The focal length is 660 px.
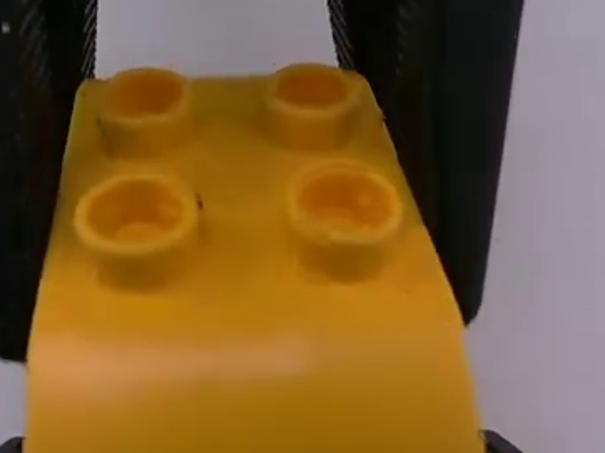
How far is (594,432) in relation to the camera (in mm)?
112

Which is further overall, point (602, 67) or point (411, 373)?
point (602, 67)

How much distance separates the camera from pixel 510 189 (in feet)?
0.494

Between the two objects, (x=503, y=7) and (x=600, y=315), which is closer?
(x=503, y=7)

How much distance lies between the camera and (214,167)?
0.203 ft

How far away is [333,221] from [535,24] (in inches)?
6.72

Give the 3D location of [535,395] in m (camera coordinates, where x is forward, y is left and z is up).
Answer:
(0.116, -0.040, -0.029)

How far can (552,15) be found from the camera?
0.668ft

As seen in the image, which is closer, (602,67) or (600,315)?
(600,315)

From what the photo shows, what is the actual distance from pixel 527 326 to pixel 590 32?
0.113m

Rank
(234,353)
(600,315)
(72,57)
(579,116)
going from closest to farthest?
1. (234,353)
2. (72,57)
3. (600,315)
4. (579,116)

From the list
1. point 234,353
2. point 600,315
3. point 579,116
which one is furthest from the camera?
point 579,116

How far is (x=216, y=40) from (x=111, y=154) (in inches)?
5.11

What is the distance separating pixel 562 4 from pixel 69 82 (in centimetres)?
18.0

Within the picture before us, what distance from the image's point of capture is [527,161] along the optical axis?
158 mm

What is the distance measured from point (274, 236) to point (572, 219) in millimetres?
109

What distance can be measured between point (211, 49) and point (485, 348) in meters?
0.111

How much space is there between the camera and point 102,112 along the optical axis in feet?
0.208

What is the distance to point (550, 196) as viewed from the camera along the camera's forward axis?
150 millimetres

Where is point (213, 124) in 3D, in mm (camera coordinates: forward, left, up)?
(67, 9, 10)

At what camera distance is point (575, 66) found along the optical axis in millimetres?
186

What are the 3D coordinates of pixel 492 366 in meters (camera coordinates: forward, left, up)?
(0.119, -0.034, -0.025)

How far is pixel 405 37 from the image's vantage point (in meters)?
0.058
